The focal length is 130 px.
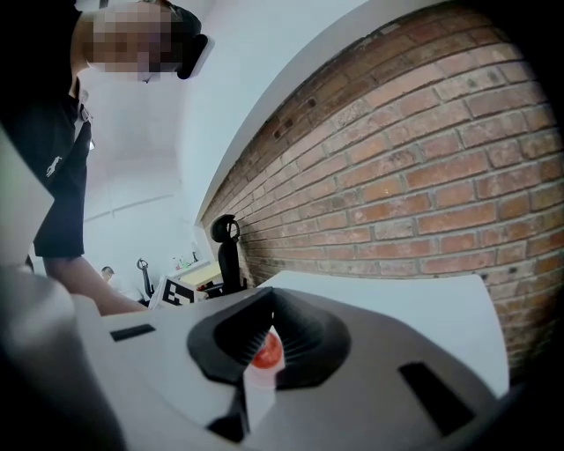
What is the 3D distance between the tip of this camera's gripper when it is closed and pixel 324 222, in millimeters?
392

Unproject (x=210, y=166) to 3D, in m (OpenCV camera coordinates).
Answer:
(-0.448, -0.371, 0.751)

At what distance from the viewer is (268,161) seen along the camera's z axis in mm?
570

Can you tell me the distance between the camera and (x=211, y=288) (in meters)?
1.059

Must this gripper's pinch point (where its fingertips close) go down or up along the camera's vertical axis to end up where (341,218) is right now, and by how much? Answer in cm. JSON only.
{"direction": "up", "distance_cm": 7.3}

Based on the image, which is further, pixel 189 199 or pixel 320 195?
pixel 189 199

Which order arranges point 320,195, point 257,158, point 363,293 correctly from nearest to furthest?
point 363,293
point 320,195
point 257,158

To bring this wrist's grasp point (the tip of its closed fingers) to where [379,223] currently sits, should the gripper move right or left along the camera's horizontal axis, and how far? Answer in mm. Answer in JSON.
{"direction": "right", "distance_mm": 283}

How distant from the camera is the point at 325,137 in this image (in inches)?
14.18

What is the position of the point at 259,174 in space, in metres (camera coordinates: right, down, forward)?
(-0.107, -0.254, 0.642)

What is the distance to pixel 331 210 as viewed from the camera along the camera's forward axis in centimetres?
42.5

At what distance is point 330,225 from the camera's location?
0.443 m

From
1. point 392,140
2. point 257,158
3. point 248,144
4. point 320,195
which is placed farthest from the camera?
point 257,158

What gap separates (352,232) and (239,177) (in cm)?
70.3

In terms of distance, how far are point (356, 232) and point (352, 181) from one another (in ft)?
0.503

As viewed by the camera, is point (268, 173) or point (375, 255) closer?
point (375, 255)

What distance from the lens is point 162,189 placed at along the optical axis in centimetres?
182.5

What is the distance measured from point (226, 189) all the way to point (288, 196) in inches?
24.81

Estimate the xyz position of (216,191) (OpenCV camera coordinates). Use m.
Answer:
(-0.543, -0.284, 1.043)

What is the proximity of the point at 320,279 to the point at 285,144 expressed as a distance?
556 mm

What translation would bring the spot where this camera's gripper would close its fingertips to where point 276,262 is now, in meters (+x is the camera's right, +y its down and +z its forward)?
(-0.019, 0.159, 0.642)

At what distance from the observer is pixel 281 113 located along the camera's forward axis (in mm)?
433

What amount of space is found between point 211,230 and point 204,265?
4.867 ft

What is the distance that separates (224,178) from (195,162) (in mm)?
481

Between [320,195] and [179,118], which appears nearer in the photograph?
[320,195]

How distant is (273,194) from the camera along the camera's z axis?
607 mm

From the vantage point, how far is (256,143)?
586mm
